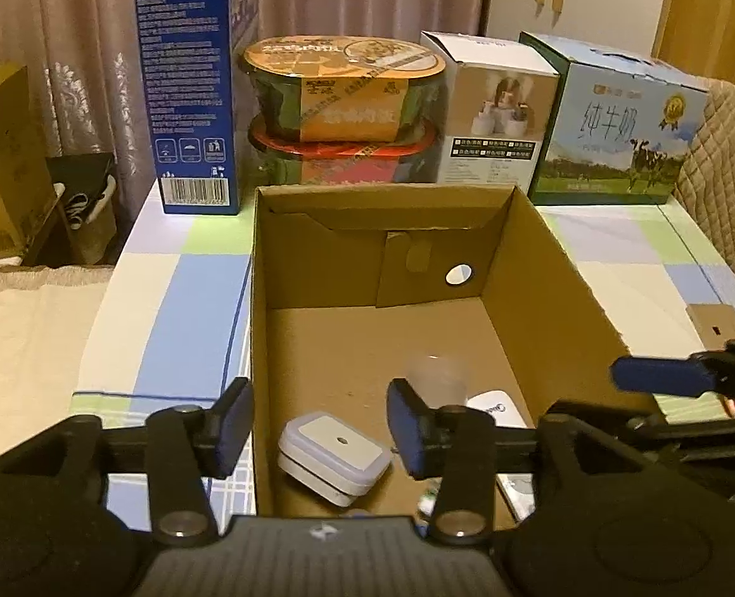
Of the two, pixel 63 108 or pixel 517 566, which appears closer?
pixel 517 566

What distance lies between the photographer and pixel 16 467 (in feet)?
0.22

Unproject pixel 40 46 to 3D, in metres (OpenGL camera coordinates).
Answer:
(-1.054, 0.820, -1.111)

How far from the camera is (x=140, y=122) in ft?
4.45

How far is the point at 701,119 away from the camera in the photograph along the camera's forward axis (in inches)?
20.76

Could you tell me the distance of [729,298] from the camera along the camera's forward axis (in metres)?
0.50

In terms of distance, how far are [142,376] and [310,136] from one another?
28.0 centimetres

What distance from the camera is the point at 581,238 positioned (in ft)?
1.80

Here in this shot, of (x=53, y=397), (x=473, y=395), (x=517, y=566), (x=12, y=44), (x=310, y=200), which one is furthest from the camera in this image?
(x=12, y=44)

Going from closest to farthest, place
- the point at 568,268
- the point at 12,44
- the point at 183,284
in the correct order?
the point at 568,268
the point at 183,284
the point at 12,44

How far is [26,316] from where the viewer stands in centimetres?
70.1

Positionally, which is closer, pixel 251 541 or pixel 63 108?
pixel 251 541

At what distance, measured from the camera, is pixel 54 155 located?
54.81 inches

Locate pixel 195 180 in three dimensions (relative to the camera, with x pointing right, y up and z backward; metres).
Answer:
(-0.184, 0.126, -0.475)

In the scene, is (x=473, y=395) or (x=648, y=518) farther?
(x=473, y=395)

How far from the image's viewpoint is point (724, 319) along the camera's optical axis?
18.09 inches

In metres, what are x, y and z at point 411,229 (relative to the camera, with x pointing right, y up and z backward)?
(0.036, 0.055, -0.377)

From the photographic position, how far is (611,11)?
685mm

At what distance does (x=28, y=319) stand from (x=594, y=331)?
2.836ft

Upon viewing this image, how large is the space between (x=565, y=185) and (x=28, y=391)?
84.5 centimetres

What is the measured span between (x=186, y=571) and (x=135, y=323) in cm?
39.1

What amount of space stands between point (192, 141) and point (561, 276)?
370 millimetres

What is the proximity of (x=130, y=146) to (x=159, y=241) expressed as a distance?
1182 millimetres
